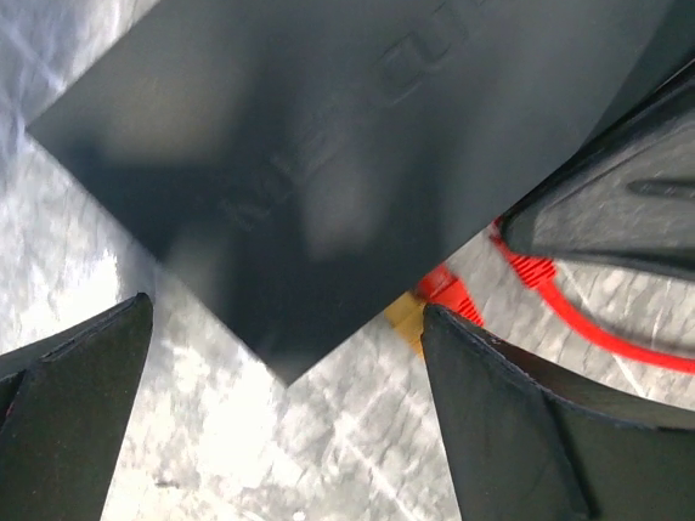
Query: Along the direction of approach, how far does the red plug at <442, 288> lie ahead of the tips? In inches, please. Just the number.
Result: 0.4
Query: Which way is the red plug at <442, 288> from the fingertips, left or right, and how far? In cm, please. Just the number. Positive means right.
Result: 5.1
